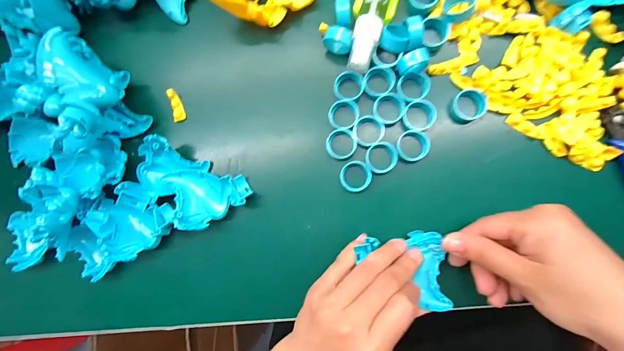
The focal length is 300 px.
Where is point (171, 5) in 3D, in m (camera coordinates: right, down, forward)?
(-0.136, -0.165, 0.293)

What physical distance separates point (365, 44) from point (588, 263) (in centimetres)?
21.3

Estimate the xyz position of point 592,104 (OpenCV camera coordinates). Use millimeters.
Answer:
(220, -56, 236)

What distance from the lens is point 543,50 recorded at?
0.241 m

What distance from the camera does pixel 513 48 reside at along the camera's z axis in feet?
0.817

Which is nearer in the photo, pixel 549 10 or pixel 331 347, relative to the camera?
pixel 331 347

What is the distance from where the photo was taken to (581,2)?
0.233 meters

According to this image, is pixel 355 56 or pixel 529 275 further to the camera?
pixel 355 56

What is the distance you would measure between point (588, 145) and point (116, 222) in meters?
0.399

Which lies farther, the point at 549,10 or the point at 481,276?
the point at 549,10

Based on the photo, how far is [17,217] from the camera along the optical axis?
301 millimetres

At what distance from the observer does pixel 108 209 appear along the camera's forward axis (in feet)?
0.968

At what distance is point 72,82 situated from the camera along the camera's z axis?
0.243 m

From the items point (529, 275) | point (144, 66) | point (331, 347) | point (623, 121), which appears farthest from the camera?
point (144, 66)

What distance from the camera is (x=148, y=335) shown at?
78.1 cm

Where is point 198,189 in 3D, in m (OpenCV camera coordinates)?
(-0.104, 0.012, 0.275)

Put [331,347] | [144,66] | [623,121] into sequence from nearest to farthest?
1. [331,347]
2. [623,121]
3. [144,66]

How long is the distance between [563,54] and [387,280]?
0.221 m

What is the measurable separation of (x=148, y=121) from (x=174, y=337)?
0.782 meters

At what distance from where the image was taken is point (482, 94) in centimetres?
24.7

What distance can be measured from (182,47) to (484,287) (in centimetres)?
33.9

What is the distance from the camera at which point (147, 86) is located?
293mm

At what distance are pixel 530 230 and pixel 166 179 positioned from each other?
11.13 inches
